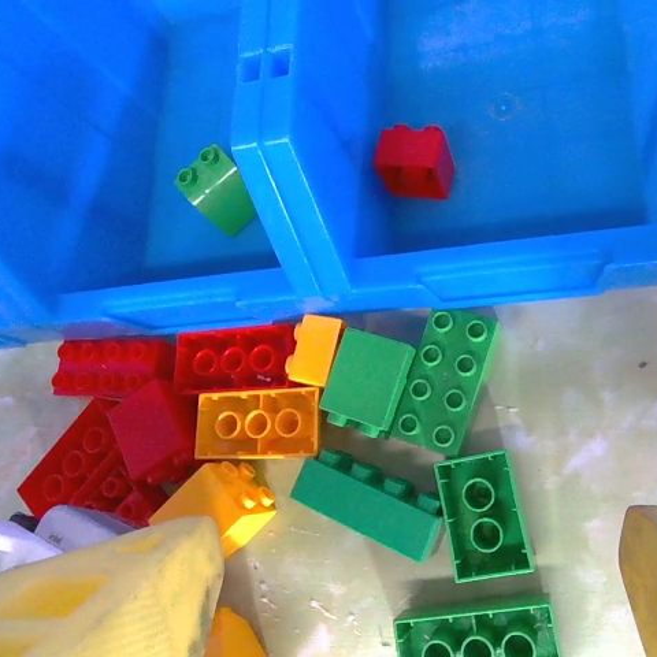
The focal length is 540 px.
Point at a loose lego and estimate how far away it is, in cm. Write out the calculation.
Pixel: (366, 409)
Opposite edges: (351, 425), (381, 337)
Apparent size = √((381 - 351)² + (425 - 337)²) = 93 px
Actual size ≈ 4.0 cm
Depth = focal length · actual size / apparent size = 540 · 4.0 / 93 = 23.2 cm
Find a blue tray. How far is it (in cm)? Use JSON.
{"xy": [516, 267], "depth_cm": 20.5}
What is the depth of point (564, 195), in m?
0.262
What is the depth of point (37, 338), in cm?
28.7
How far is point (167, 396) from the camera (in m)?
0.259
